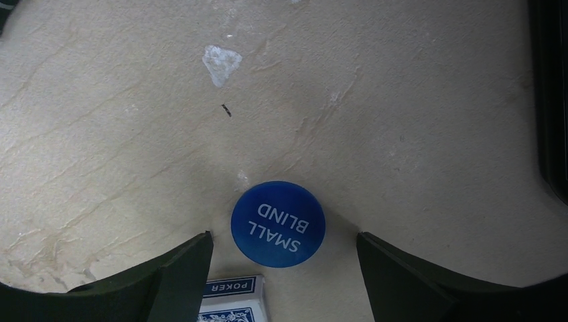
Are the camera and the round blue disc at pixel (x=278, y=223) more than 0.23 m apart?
no
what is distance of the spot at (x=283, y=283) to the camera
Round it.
0.16 m
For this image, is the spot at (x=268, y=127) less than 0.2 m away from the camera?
yes
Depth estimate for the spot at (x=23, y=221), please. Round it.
0.16 m
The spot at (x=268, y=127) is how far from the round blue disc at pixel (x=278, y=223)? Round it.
0.05 m
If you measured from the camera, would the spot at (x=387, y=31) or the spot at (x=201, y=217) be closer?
the spot at (x=387, y=31)
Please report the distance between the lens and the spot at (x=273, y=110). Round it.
0.14 m
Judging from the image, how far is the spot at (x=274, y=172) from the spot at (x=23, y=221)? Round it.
0.14 m
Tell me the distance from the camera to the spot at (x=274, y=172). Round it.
0.15 m
